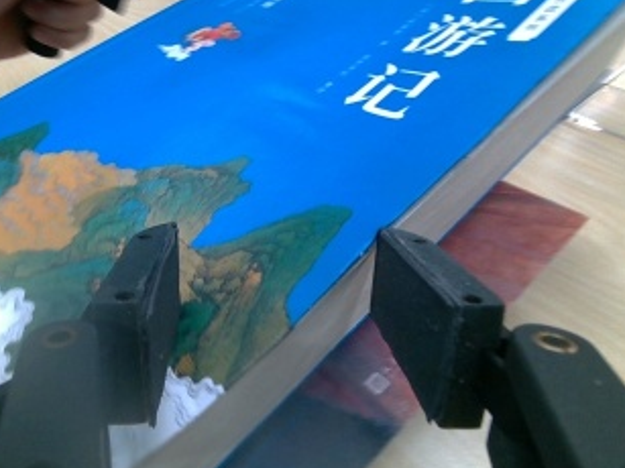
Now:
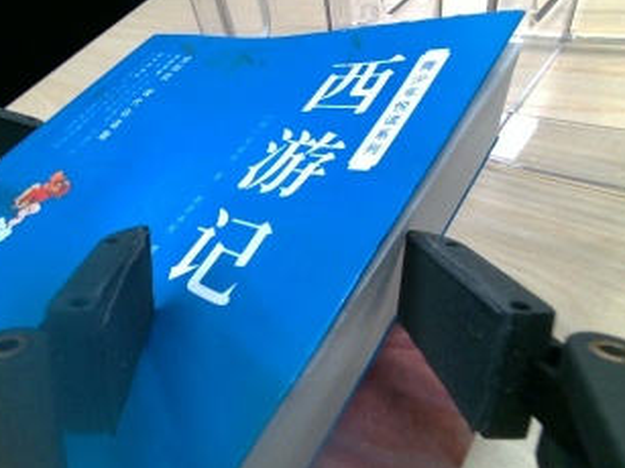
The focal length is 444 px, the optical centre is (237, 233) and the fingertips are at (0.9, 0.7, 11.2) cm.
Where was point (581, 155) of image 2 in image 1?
out of view
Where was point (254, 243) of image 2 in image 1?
[423, 84]
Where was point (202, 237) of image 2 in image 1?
[373, 80]
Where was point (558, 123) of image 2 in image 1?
out of view
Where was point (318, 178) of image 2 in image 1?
[480, 46]
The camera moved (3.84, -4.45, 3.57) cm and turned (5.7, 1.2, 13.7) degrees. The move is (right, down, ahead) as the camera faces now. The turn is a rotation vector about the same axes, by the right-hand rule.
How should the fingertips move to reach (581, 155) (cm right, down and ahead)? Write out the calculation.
Same point in image 1: out of view, so can't triangulate
Depth by eye ≈ 21.5 cm
Right of the camera = (x − centre x) × depth ÷ focal length = (581 − 237) × 21.5 ÷ 444 = 16.7 cm
Down from the camera = (y − centre y) × depth ÷ focal length = (155 − 233) × 21.5 ÷ 444 = -3.8 cm
From the fingertips = (right, down, depth) − fingertips = (16.7, -3.8, 21.5) − (0.9, 0.7, 11.2) = (15.8, -4.5, 10.3) cm
Between the fingers? no
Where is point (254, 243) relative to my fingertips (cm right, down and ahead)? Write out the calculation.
Same point in image 1: (423, 84)
Lens distortion: small
Without the rotation = (423, 84) rotated by (-5.7, -1.2, -13.7) degrees = (373, 96)
Disparity in y = 96 − 243 = -147 px
Pixels from centre = 96 − 233 = -137 px
Depth = (focal length × move down − pixels from centre × move ahead) ÷ disparity = (444 × (-4.45) − (-137) × 3.57) ÷ (-147) = (-1975.8 − (-489.09)) ÷ (-147) = -1486.71 ÷ (-147) = 10.1 cm
Right of the camera = (x − centre x) × depth ÷ focal length = (254 − 237) × 10.1 ÷ 444 = 0.4 cm
Down from the camera = (y − centre y) × depth ÷ focal length = (243 − 233) × 10.1 ÷ 444 = 0.2 cm
From the fingertips = (right, down, depth) − fingertips = (0.4, 0.2, 10.1) − (0.9, 0.7, 11.2) = (-0.5, -0.5, -1.1) cm
Between the fingers? yes
